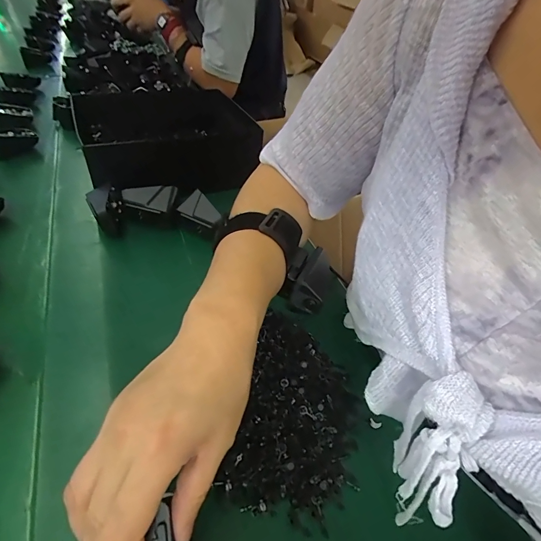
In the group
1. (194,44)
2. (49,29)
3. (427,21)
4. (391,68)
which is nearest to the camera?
(427,21)

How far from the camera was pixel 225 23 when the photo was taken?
0.738 meters

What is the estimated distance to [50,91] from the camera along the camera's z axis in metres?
0.740

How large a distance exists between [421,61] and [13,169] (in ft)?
1.904

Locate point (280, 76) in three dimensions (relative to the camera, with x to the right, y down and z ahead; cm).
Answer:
(2.7, -51.9, 93.4)

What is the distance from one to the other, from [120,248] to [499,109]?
1.241 ft

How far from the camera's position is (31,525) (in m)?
0.220

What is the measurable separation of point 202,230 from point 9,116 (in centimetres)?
42.7

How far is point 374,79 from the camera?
21.8cm

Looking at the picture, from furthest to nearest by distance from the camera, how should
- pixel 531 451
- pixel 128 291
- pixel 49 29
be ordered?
pixel 49 29
pixel 128 291
pixel 531 451

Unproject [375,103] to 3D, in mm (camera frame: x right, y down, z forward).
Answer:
(68, -108, 226)

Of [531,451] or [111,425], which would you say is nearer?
[531,451]

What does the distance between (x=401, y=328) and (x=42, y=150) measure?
62.0 centimetres

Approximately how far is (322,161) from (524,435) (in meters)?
0.212

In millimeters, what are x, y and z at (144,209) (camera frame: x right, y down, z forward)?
(-150, -73, 414)

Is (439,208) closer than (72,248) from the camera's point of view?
Yes

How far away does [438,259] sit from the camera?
172 millimetres

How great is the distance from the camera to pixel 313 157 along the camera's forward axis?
282 mm

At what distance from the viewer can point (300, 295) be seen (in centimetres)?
28.2

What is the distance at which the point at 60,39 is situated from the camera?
3.291 ft

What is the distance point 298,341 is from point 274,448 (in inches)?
3.85

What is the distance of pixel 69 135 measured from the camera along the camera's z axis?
0.590m

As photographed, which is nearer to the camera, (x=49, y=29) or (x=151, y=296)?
(x=151, y=296)
